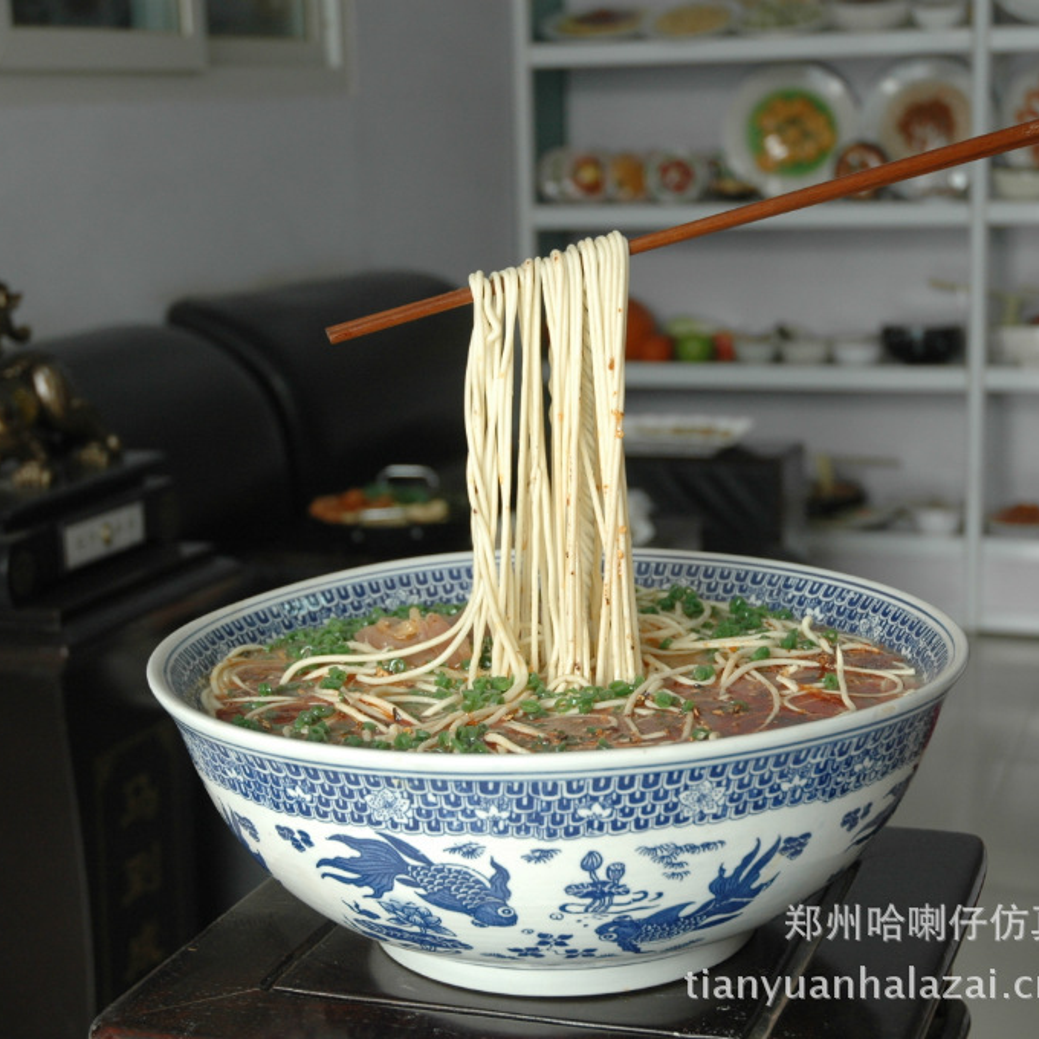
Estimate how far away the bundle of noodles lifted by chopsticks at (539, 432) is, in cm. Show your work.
Endpoints: (539, 257), (553, 686)
True size ≈ 25.6 cm
Apparent size = sqrt((553 - 539)^2 + (686 - 257)^2) = 429 px
Focal length ≈ 1490 px
Distance = focal length * true size / apparent size = 1490 * 25.6 / 429 = 88.9 cm
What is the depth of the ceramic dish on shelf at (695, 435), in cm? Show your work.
Endpoints: (624, 433), (747, 433)
True size ≈ 31.7 cm
Apparent size = 747 - 624 = 123 px
Distance = focal length * true size / apparent size = 1490 * 31.7 / 123 = 384.0 cm
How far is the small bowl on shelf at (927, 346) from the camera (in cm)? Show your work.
Endpoints: (881, 343), (964, 345)
True size ≈ 22.8 cm
Apparent size = sqrt((964 - 881)^2 + (345 - 343)^2) = 83 px
Distance = focal length * true size / apparent size = 1490 * 22.8 / 83 = 409.3 cm
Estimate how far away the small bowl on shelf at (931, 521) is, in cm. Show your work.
Endpoints: (908, 518), (961, 518)
True size ≈ 14.6 cm
Apparent size = 961 - 908 = 53 px
Distance = focal length * true size / apparent size = 1490 * 14.6 / 53 = 410.5 cm
